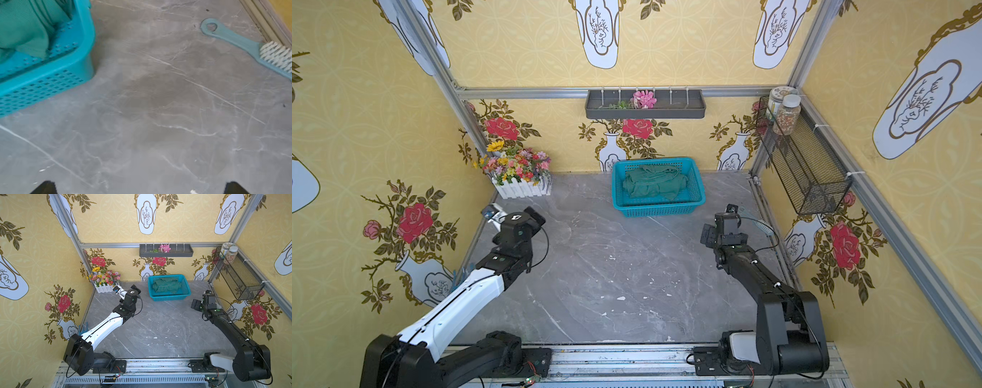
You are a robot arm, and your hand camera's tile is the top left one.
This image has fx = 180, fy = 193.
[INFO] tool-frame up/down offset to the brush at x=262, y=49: 0.7 in up
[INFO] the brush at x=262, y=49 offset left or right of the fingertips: 7.5 in right
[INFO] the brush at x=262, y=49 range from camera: 10.5 in
